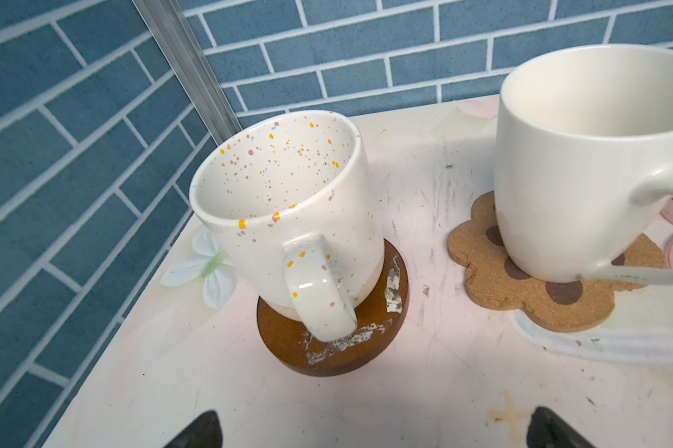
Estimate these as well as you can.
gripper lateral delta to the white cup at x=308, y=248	left: 3cm
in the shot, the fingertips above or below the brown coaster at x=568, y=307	below
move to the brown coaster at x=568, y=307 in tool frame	right: 11cm; down: 3cm; forward: 8cm
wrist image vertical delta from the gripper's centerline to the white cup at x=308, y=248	up: 3cm
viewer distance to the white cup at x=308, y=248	12cm
